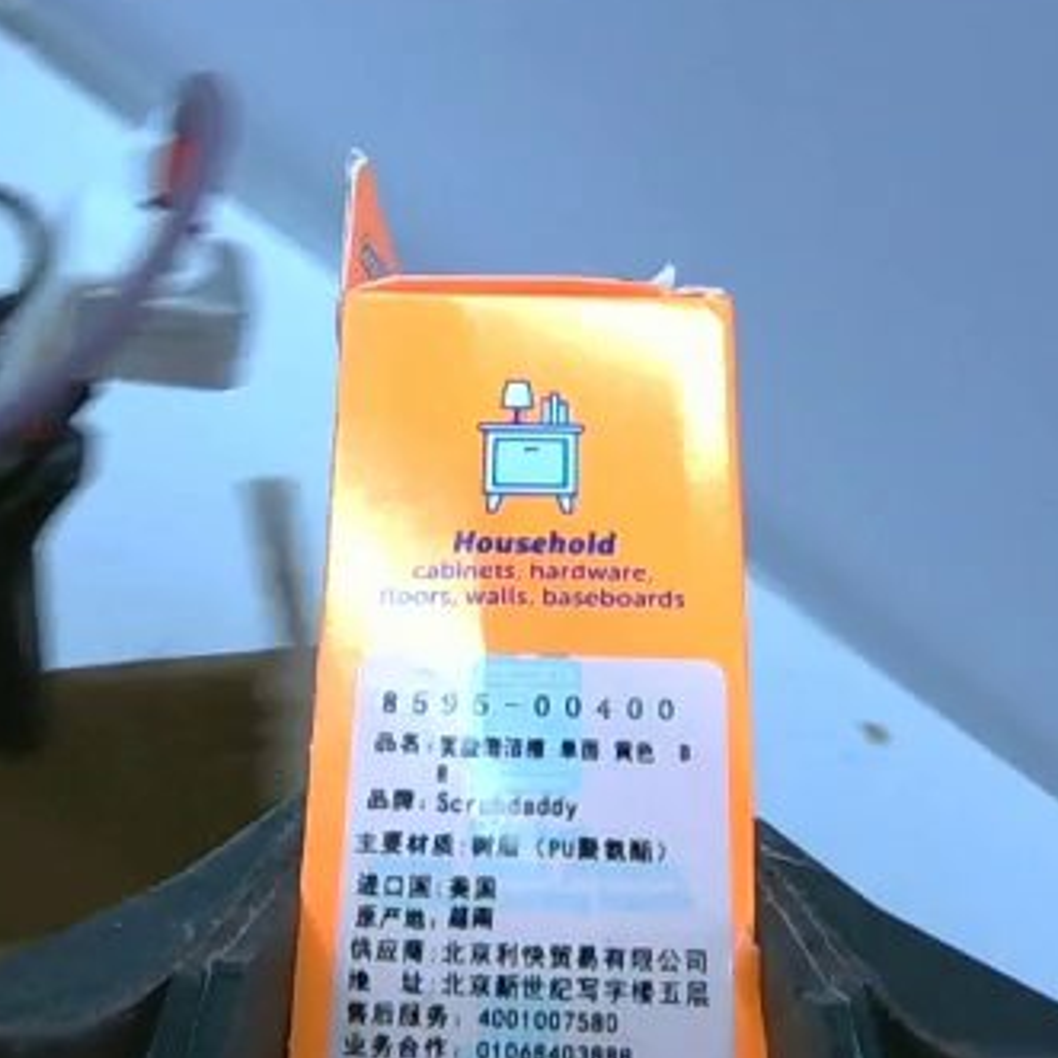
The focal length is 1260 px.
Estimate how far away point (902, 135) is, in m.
0.558
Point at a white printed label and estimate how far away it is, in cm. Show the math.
Location: (538, 909)
Opposite edges: (340, 918), (730, 918)
Size in the image = 730 - 340 = 390 px
True size ≈ 3.1 cm
Depth = focal length · true size / size in the image = 1260 · 3.1 / 390 = 10.0 cm
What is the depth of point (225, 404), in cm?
67.5
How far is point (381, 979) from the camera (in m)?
0.098
